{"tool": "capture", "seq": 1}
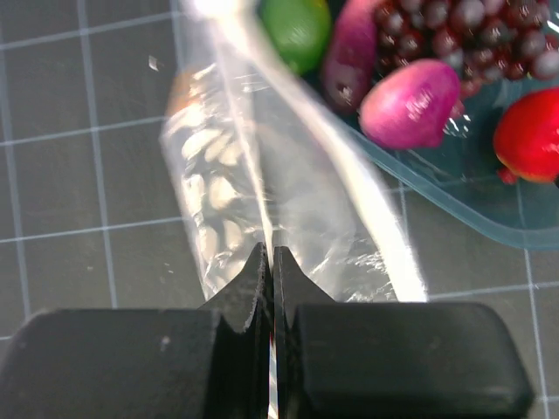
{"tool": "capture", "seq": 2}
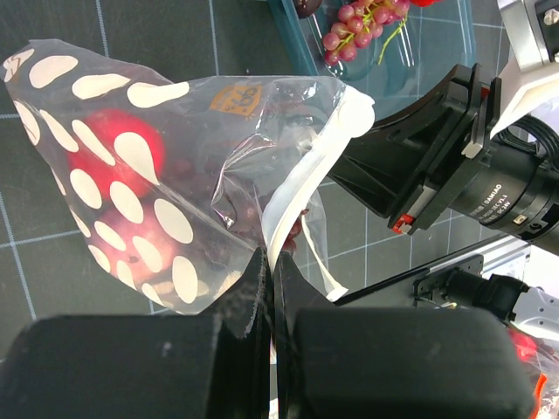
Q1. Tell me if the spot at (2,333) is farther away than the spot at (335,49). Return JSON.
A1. {"estimate": false}

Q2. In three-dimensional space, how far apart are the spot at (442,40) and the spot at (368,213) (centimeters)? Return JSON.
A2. {"estimate_cm": 28.8}

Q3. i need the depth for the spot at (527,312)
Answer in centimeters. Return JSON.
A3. {"estimate_cm": 50.7}

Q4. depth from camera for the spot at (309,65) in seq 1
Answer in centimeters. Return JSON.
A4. {"estimate_cm": 30.1}

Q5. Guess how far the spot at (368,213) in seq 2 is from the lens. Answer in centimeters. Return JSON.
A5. {"estimate_cm": 51.4}

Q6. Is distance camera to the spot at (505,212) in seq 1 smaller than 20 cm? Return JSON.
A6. {"estimate": false}

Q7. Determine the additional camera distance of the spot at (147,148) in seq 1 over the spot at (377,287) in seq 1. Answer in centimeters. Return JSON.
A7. {"estimate_cm": 12.3}

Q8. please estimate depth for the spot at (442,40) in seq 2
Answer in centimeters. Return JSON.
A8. {"estimate_cm": 51.7}

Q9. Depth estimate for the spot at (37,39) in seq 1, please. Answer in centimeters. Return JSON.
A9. {"estimate_cm": 37.4}

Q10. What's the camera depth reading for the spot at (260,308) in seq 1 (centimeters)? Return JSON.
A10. {"estimate_cm": 8.3}

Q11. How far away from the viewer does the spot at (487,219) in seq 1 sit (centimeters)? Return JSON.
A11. {"estimate_cm": 25.7}

